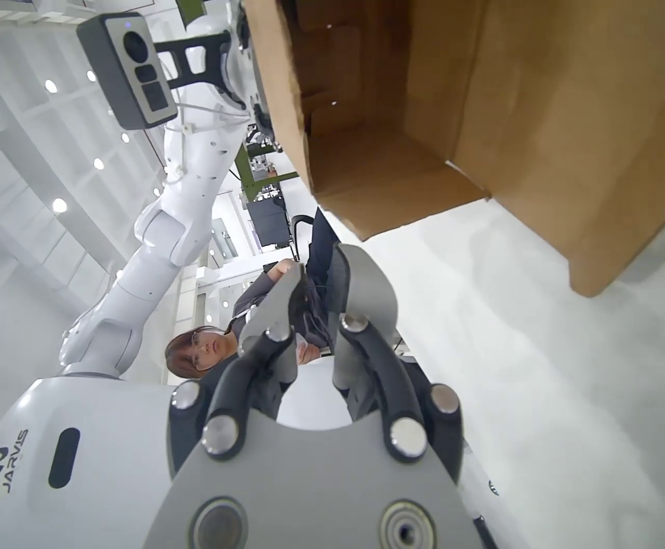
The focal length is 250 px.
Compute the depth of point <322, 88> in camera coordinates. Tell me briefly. It's roughly 14.0 cm from the lens.
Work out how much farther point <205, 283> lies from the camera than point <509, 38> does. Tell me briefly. It's 631.0 cm deeper.
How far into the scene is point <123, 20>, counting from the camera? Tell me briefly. The camera is 13.1 cm from point <123, 20>.
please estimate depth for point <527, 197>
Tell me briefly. I'd estimate 9.6 cm.
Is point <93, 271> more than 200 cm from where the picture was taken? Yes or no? yes
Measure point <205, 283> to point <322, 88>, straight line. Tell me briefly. Looks like 699.2 cm.
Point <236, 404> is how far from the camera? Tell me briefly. Approximately 6.1 cm.
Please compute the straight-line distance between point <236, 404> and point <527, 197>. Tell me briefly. I get 12.7 cm.
